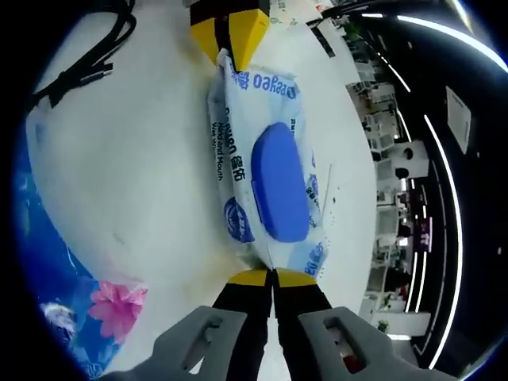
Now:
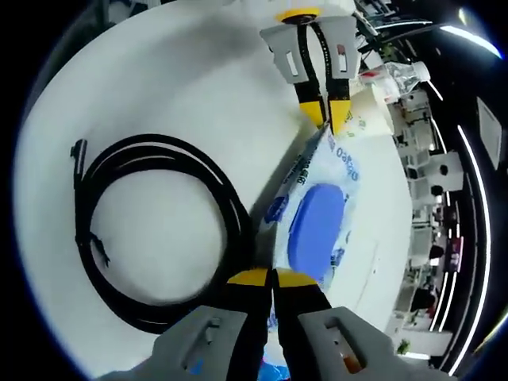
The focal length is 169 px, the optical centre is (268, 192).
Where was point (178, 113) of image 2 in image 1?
out of view
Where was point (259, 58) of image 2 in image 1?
out of view
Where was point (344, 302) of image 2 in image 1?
hidden
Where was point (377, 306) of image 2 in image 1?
[350, 266]
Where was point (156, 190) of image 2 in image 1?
out of view
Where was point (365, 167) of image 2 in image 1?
[302, 73]
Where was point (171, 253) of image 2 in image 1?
out of view
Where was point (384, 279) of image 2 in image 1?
[352, 227]
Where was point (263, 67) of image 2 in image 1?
out of view
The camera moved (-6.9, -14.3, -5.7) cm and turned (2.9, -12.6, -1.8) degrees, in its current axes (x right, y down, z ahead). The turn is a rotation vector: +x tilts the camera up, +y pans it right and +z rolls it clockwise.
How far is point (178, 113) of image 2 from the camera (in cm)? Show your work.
Match in image 1: out of view, so can't triangulate
Depth ≈ 10.7 cm
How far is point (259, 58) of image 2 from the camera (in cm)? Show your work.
Match in image 1: out of view, so can't triangulate
Depth ≈ 16.0 cm
